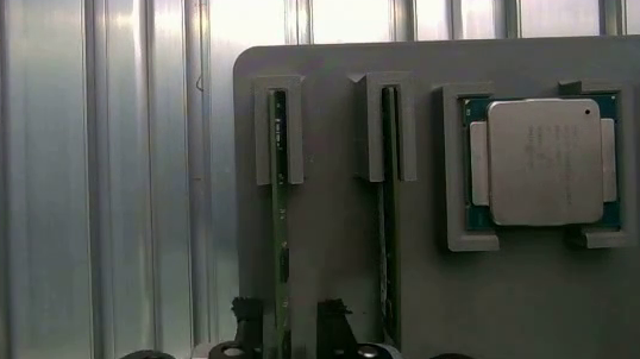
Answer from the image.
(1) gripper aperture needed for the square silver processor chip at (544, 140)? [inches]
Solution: 1.5 inches.
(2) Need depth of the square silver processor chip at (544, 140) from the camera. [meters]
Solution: 0.157 meters.
